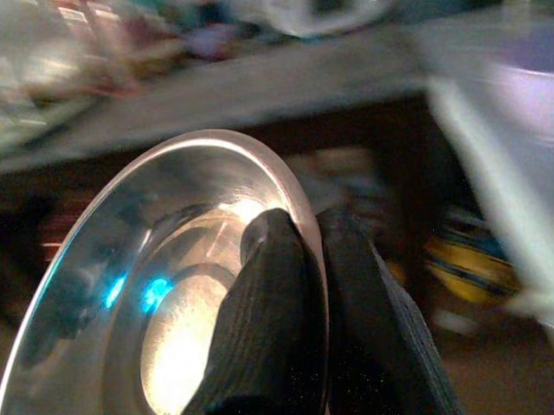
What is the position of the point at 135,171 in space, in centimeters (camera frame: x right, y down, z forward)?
(-6.3, -1.3, 15.7)

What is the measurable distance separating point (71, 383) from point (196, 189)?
102 mm

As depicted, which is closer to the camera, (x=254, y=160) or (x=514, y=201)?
(x=254, y=160)

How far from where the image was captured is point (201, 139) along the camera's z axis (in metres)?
0.133

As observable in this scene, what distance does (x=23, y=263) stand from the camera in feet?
2.955

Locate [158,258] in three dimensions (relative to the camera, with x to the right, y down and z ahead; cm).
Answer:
(-5.8, 2.8, 17.2)

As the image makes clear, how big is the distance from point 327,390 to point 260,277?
0.079 feet

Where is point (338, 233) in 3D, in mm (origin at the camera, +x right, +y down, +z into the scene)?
(14, 7, 79)

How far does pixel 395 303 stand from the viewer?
62 millimetres

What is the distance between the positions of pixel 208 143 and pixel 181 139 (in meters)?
0.017

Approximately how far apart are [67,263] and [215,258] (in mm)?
76

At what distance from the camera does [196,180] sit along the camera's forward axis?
0.153 meters

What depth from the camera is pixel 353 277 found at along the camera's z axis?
0.066m

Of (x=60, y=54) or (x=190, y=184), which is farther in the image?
(x=60, y=54)

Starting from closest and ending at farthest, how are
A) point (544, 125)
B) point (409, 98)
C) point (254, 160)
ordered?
point (254, 160)
point (544, 125)
point (409, 98)

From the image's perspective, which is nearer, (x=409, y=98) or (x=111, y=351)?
(x=111, y=351)

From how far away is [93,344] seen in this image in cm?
16.0

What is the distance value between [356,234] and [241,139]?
6.0 centimetres

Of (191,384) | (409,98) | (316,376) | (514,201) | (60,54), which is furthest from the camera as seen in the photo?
(60,54)

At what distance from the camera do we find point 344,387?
60mm

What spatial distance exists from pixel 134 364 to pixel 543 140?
0.934ft

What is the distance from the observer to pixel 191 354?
0.140 meters

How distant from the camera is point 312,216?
8.8 cm
